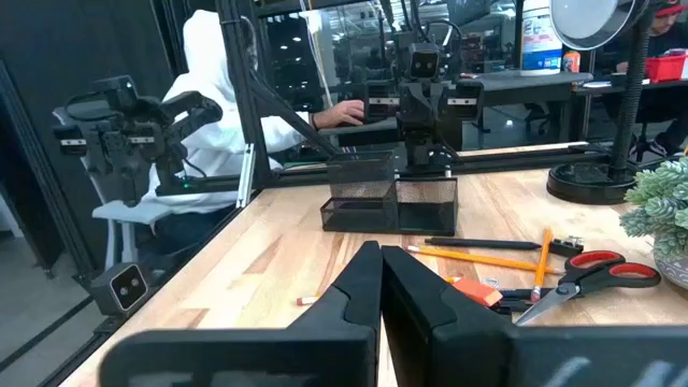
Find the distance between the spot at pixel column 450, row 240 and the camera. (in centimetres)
Roughly 47.7 cm.
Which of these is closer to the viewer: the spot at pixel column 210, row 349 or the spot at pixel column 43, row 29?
It looks like the spot at pixel column 210, row 349 is nearer.
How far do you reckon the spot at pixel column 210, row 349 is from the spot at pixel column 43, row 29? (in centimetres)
About 256.3 cm, straight-line.
